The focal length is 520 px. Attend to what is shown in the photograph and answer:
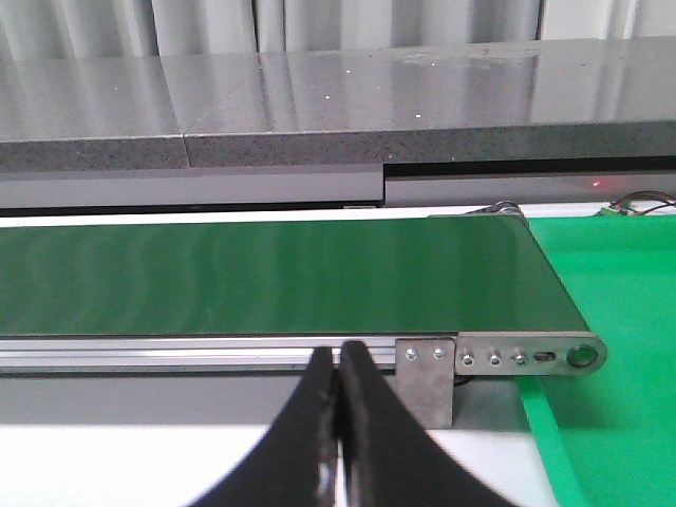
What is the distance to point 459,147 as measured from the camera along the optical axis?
56.3cm

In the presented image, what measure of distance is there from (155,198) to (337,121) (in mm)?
234

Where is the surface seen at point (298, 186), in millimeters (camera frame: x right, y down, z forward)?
(-43, -64, 609)

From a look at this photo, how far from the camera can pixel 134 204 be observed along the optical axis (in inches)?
24.71

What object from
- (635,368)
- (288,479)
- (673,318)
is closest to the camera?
(288,479)

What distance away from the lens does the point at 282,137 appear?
1.863 ft

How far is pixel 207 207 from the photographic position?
627 millimetres

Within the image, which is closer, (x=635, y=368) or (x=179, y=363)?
(x=179, y=363)

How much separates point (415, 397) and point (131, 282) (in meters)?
0.21

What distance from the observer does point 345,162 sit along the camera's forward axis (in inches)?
22.80

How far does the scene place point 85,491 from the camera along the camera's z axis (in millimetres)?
300

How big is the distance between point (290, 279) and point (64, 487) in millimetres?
179

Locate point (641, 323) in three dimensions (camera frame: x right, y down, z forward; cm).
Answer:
(23.4, 6.3, 40.0)

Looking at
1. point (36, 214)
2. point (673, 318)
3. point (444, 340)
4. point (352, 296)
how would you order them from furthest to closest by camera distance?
point (36, 214), point (673, 318), point (352, 296), point (444, 340)

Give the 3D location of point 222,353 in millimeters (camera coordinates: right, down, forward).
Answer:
(-67, 66, 309)

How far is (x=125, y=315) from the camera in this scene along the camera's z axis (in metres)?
0.33

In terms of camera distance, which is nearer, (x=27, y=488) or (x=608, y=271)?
(x=27, y=488)

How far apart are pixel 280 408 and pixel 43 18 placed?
3.803 ft

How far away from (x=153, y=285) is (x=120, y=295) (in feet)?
0.07

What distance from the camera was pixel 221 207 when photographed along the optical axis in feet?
2.06

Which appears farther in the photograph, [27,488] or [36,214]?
[36,214]

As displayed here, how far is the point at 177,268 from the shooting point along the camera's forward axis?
0.38 metres

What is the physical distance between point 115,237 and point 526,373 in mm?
324
